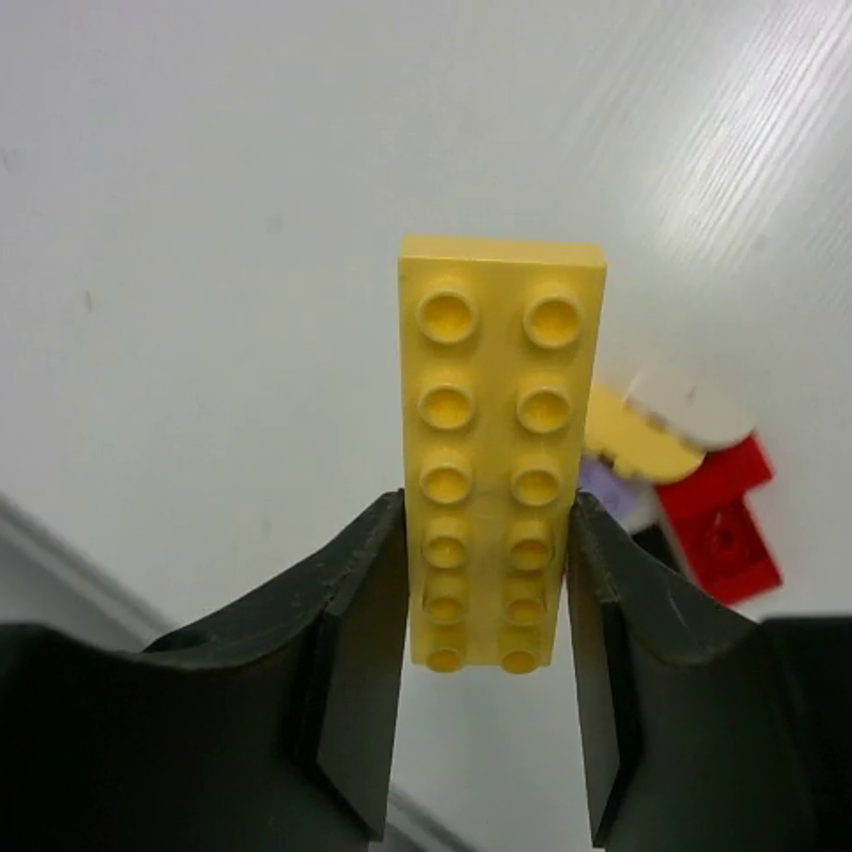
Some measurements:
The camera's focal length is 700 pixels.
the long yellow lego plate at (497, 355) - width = 0.031m.
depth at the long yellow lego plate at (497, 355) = 0.110m.
